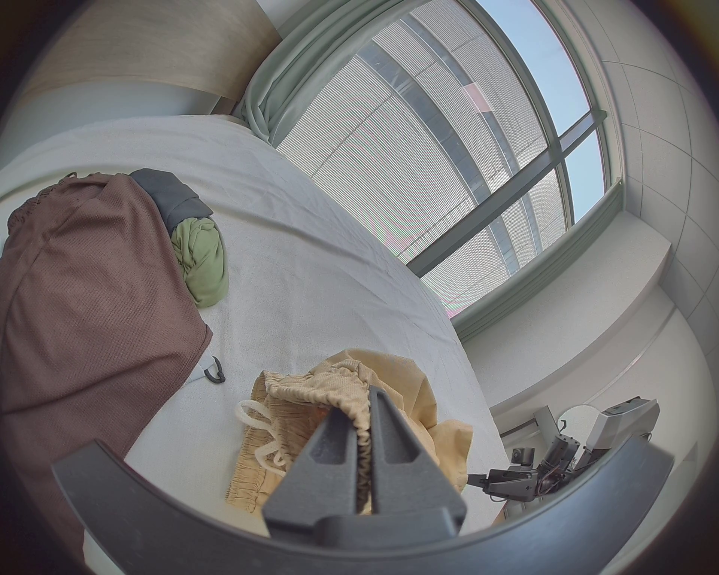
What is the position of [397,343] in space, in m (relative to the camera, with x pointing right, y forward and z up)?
(0.115, 0.542, -0.162)

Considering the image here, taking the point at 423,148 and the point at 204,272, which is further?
the point at 423,148

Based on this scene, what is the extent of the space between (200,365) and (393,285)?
75.8 cm

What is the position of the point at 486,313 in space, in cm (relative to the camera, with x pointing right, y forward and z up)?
(126.1, 167.6, -26.3)

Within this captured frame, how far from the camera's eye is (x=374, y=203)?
1.235 m

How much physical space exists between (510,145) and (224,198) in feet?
5.726

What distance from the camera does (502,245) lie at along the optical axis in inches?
54.78

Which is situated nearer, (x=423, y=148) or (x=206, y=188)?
(x=206, y=188)

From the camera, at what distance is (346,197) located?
1195 millimetres

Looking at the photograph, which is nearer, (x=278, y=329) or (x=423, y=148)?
(x=278, y=329)

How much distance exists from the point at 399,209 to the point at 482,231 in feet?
2.259

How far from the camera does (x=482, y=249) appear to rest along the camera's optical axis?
1408mm

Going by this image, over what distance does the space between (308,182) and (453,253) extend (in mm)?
1163

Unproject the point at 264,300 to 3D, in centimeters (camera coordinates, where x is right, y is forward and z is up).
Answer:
(-15.3, 29.5, -2.2)

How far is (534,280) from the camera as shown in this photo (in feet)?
4.816

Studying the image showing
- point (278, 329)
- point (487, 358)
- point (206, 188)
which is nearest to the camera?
point (278, 329)

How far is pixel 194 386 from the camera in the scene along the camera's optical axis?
0.498ft

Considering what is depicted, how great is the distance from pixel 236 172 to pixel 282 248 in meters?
0.299

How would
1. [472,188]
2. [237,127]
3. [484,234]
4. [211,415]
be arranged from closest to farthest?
[211,415], [237,127], [472,188], [484,234]

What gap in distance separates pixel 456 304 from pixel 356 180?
1.435 metres

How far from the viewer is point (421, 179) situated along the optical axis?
3.751ft

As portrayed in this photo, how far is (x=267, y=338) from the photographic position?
25.9cm

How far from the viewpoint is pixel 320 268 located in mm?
479
